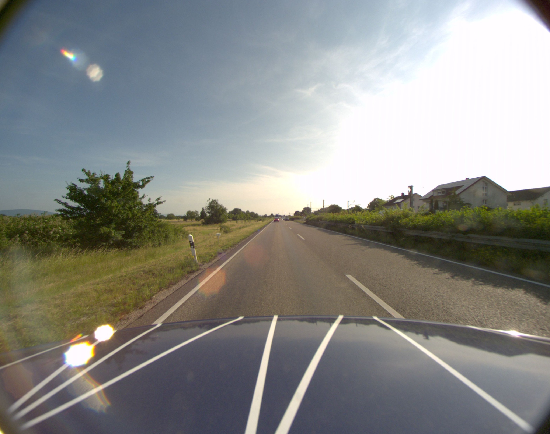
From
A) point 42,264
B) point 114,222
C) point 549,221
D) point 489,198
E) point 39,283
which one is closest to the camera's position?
point 549,221

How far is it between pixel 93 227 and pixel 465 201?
6337cm

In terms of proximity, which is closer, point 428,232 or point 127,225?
point 428,232

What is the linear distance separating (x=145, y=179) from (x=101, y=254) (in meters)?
5.64

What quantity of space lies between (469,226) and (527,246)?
1434 mm

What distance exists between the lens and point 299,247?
1055cm

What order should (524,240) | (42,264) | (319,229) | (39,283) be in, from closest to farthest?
(524,240), (39,283), (42,264), (319,229)

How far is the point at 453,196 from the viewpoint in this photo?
4129cm

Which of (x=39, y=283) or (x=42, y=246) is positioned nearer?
(x=39, y=283)

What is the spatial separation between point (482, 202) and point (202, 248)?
60848 millimetres

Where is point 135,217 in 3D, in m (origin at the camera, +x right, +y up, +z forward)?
(-8.85, 0.13, 12.17)

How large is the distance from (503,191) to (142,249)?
68381 millimetres

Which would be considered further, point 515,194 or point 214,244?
point 515,194

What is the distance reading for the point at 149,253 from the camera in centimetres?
1402

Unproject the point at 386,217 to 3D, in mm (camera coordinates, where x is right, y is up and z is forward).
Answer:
(7304, 89, 12725)

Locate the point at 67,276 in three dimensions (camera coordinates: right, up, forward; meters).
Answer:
(-9.27, -2.52, 8.58)

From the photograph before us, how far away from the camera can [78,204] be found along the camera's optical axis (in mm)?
11955

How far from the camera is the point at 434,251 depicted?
7.80 meters

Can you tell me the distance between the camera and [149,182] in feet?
43.9

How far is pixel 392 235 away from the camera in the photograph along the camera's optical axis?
11.9 metres

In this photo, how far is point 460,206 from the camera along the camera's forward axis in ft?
130

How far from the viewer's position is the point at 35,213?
17.2 m

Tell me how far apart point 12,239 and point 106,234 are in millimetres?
11019
